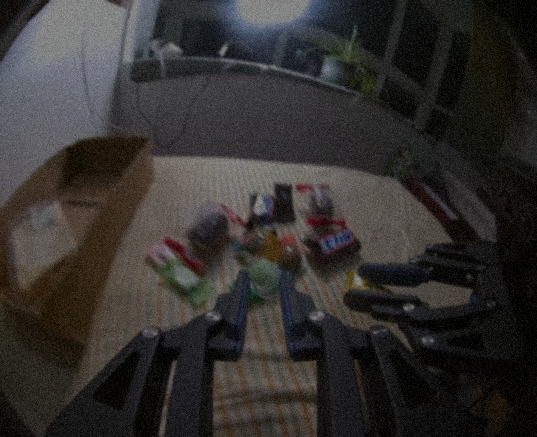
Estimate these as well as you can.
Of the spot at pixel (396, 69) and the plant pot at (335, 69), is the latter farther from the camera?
no
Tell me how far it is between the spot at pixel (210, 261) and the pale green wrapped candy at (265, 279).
3.4 inches
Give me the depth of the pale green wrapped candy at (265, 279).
4.9 inches
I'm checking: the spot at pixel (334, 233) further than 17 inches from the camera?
no
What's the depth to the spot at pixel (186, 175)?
11.5 inches
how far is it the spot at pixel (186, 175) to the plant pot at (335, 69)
27.7 inches
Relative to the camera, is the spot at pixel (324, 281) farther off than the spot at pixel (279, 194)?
no
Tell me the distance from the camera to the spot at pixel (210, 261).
7.6 inches
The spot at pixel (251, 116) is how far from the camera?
24.3 inches
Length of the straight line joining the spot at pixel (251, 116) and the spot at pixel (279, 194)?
18.8 inches
